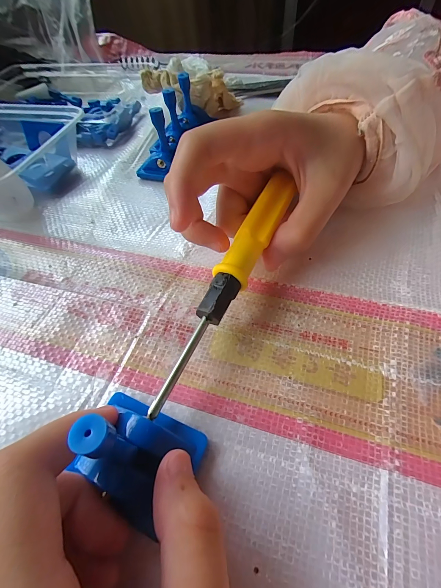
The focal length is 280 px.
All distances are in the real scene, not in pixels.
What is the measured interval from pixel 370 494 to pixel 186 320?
9.8 centimetres

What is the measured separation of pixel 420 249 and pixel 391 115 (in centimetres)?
7.3

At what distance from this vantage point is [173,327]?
13.9cm

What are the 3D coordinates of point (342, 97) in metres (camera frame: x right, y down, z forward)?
(0.068, -0.109, 0.156)

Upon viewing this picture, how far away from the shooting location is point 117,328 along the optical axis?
0.463ft

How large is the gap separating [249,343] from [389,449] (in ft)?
0.21

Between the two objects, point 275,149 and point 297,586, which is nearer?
point 297,586

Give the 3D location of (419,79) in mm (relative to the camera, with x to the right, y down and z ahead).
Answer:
(94, -101, 133)

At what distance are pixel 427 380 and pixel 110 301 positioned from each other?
151 mm

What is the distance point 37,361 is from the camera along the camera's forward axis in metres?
0.14

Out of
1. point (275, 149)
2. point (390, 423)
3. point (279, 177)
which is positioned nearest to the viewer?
point (390, 423)

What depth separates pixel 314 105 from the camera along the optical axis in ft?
0.56

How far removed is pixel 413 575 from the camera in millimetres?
84

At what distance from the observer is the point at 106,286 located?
0.520 ft

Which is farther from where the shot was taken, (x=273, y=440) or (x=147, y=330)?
(x=147, y=330)

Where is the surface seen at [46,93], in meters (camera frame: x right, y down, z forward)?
(-0.195, -0.225, 0.316)

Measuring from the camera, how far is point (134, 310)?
146 mm

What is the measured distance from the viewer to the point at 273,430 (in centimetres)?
11.1

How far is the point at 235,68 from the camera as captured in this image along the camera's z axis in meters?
0.37

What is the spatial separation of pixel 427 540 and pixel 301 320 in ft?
0.28

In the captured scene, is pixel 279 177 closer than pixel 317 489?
No

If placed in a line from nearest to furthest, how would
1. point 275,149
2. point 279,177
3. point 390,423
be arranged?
point 390,423, point 275,149, point 279,177

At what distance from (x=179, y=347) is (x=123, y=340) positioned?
0.093ft
